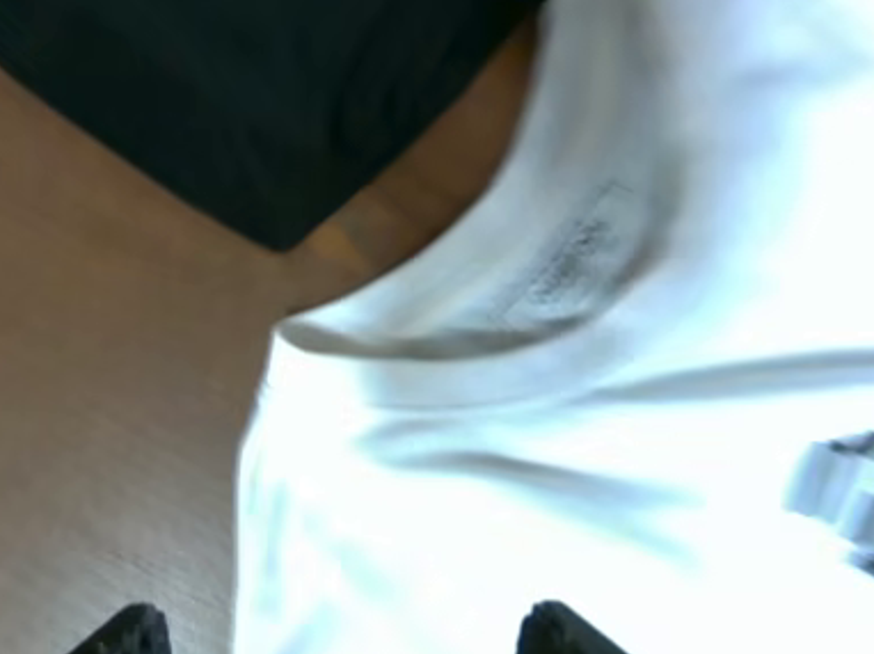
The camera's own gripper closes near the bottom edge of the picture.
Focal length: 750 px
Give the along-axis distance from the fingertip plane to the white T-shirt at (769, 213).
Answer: The white T-shirt at (769, 213): 146 millimetres.
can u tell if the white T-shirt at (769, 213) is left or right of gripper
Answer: Right, as far as I can tell.
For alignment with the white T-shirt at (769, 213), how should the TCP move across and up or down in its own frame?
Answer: You'd move 125 millimetres to the right and 20 millimetres up.
